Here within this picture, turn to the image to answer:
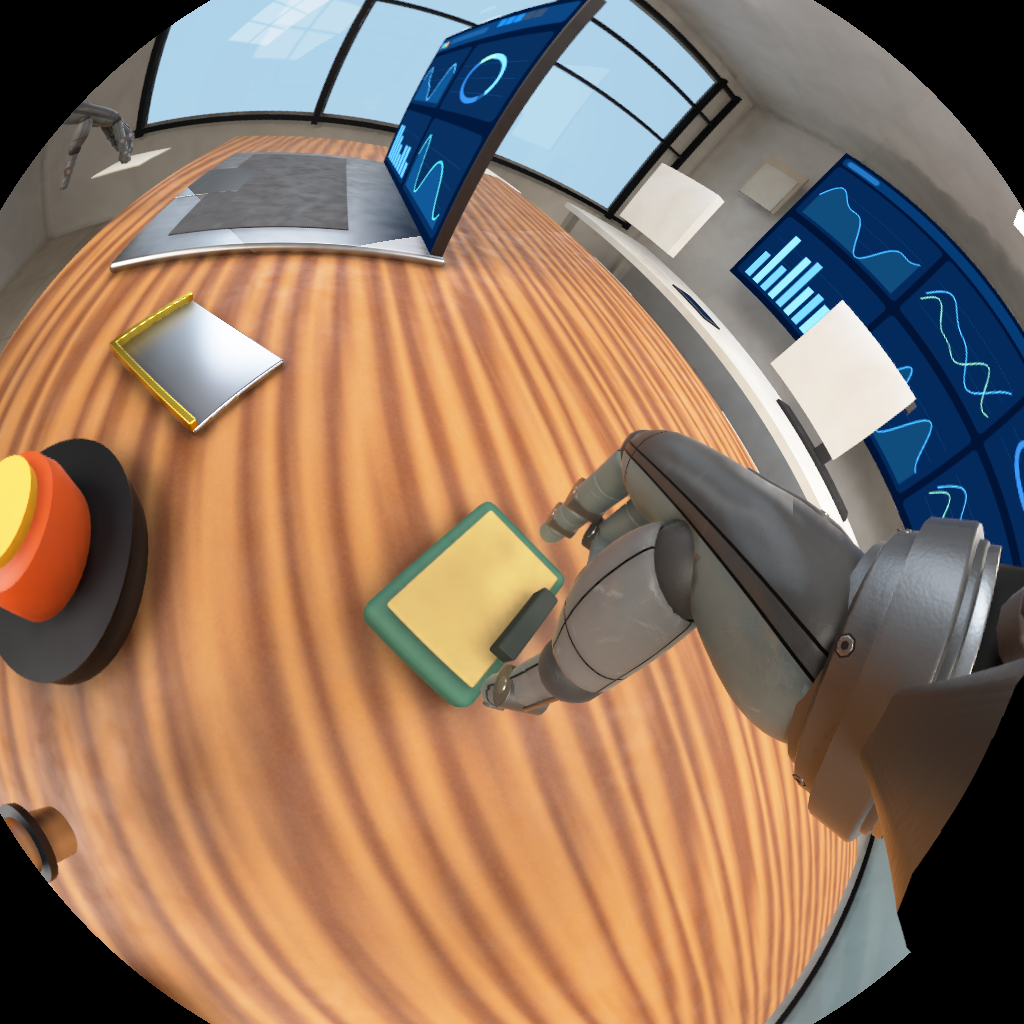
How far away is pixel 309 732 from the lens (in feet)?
0.53

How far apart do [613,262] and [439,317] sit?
175.30 inches

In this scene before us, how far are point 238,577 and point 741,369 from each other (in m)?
2.03

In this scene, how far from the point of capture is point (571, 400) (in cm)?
44.3

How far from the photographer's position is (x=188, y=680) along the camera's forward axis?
0.14m

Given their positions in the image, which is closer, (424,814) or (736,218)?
(424,814)

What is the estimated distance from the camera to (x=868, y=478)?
6.087 ft

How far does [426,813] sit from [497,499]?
0.25 metres

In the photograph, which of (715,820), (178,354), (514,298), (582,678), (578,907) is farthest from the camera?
(514,298)

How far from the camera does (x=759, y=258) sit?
1.73 metres

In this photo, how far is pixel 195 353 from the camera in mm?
214

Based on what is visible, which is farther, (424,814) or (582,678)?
(424,814)

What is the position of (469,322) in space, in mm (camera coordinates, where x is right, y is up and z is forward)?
(-56, 251, 427)

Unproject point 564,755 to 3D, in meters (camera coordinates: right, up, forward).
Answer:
(0.040, -0.185, 0.226)

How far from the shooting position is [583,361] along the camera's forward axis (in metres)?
0.52

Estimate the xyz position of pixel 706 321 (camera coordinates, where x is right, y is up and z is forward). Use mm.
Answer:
(1149, 1125, 1692)

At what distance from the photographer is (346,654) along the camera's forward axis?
19.7 centimetres

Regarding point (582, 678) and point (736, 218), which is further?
point (736, 218)

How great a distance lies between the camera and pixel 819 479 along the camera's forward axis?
1.46m

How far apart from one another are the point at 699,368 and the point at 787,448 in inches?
86.88

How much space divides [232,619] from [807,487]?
6.015ft

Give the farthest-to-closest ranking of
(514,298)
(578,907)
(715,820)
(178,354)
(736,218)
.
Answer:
(736,218), (514,298), (715,820), (178,354), (578,907)

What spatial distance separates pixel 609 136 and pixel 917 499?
3854mm
